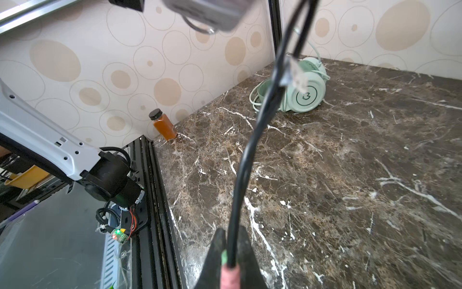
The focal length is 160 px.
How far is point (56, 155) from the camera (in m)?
0.29
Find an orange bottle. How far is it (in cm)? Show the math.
Position in the image: (163, 128)
Opposite edges: (153, 110), (172, 138)
Size in pixels = √((172 - 153)² + (138 - 110)²) = 34 px
Physical size ≈ 11.1 cm
Depth = focal length · physical size / size in pixels = 160 · 11.1 / 34 = 52.2 cm
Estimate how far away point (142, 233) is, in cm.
37.2
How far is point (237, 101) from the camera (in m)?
0.62
